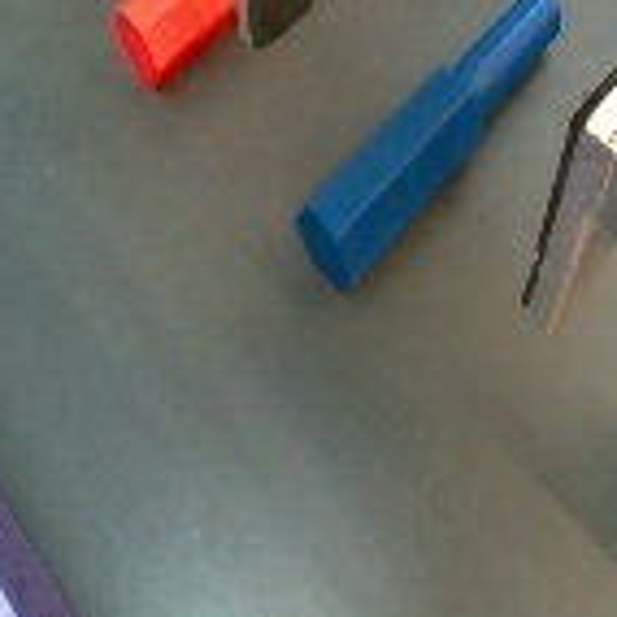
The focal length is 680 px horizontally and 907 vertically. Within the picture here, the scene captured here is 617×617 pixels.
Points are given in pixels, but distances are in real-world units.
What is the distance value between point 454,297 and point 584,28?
0.095 metres

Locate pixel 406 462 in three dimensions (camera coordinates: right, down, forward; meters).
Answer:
(0.024, 0.028, 0.167)

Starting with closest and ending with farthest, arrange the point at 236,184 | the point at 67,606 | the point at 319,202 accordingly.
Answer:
1. the point at 67,606
2. the point at 319,202
3. the point at 236,184

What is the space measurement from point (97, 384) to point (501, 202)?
11.8 cm

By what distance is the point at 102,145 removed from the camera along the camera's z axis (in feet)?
0.705

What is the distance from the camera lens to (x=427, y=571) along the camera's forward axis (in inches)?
6.17

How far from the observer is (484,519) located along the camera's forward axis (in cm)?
16.0

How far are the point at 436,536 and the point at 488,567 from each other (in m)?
0.013

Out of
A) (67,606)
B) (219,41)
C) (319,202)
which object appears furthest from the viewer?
(219,41)

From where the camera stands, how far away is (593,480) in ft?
0.530

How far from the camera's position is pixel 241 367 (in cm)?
18.1

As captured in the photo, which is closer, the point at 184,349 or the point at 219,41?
the point at 184,349

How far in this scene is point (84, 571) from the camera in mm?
163

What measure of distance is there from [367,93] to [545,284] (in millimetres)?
103

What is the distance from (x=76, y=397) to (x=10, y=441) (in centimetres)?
1.7

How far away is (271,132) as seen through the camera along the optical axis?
0.697ft

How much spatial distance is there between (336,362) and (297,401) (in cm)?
1.3

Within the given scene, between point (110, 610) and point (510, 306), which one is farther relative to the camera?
point (510, 306)

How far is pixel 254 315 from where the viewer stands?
0.187 m

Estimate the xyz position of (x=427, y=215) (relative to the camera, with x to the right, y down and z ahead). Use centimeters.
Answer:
(3.5, -2.0, 19.6)

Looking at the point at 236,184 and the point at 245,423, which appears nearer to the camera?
the point at 245,423

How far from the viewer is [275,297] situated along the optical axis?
7.42 inches

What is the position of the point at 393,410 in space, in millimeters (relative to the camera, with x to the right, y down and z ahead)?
(22, 19, 173)
